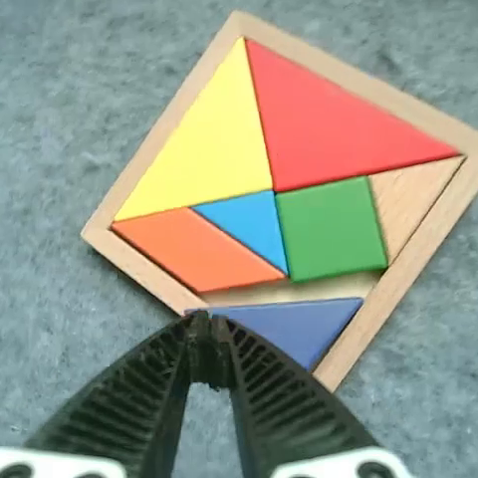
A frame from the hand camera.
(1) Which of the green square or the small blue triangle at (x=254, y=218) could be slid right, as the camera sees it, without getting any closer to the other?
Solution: the green square
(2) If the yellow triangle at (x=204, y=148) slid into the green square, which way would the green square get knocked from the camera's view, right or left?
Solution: right
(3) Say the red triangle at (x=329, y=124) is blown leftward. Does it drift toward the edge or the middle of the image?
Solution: the middle
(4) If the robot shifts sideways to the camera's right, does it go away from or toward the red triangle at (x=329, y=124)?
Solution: toward
